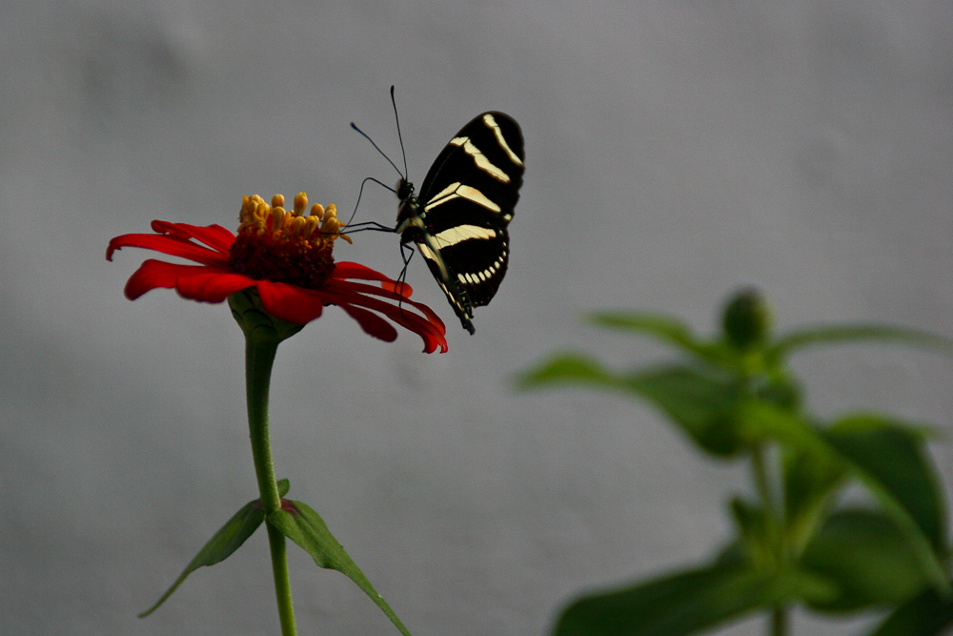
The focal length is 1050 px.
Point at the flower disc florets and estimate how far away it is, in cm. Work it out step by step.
Pixel: (286, 241)
Endpoints: (235, 238), (350, 241)
Apparent size = sqrt((350 - 235)^2 + (241 - 238)^2) = 115 px
Real size ≈ 2.2 cm
Distance from the camera = focal length * real size / apparent size = 1050 * 2.2 / 115 = 20.1 cm
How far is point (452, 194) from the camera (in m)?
0.263
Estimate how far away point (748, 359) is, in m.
0.128
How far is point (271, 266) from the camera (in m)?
0.195
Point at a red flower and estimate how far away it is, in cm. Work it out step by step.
Pixel: (280, 270)
Endpoints: (114, 238), (443, 324)
Apparent size = sqrt((443 - 114)^2 + (324 - 238)^2) = 340 px
Real size ≈ 6.4 cm
Distance from the camera = focal length * real size / apparent size = 1050 * 6.4 / 340 = 19.8 cm
